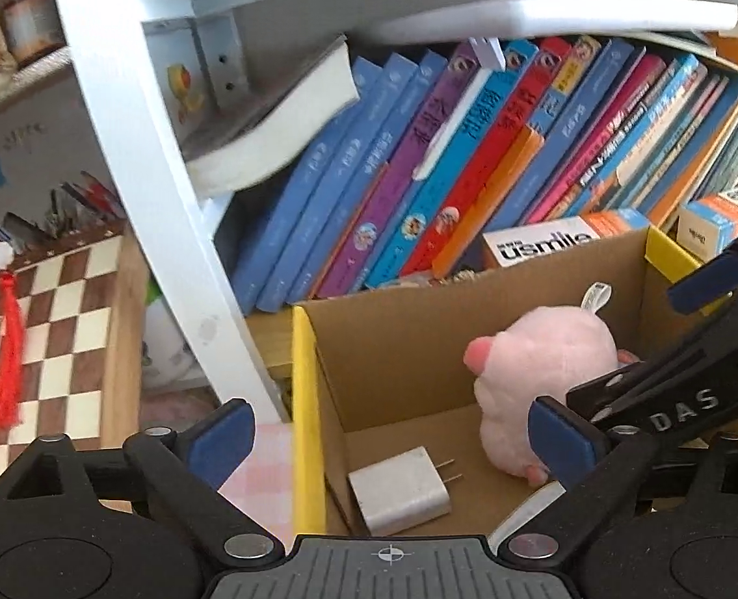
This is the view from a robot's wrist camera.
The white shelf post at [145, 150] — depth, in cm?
24.2 cm

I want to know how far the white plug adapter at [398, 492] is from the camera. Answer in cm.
26.5 cm

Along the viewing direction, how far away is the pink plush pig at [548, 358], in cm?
22.6 cm

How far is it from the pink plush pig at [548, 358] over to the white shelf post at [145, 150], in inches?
9.5 in

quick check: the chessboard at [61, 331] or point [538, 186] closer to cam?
the chessboard at [61, 331]

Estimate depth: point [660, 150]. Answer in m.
0.358 m

